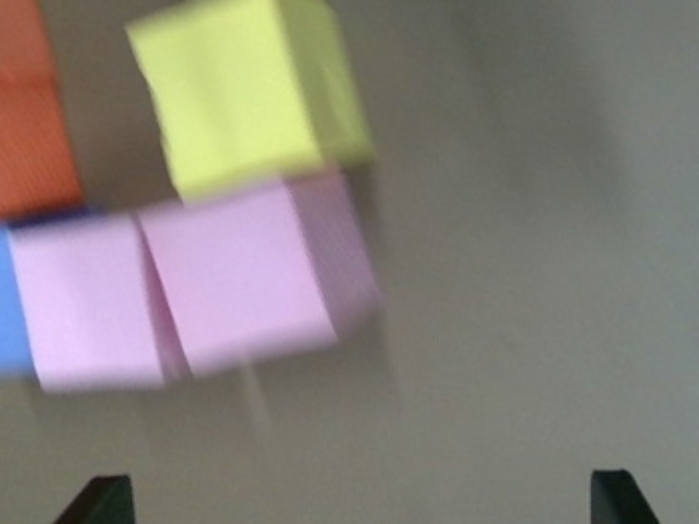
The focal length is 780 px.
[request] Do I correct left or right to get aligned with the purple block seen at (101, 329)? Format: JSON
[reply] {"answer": "left"}
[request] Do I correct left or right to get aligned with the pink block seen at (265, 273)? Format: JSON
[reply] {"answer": "left"}
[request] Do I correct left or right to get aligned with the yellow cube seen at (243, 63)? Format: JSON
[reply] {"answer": "left"}
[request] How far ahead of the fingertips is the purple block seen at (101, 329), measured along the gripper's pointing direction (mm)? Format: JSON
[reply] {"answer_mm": 137}
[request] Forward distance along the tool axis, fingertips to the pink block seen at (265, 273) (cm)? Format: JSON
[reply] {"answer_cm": 12.2}
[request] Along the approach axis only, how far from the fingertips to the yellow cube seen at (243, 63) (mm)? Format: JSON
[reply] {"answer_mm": 125}
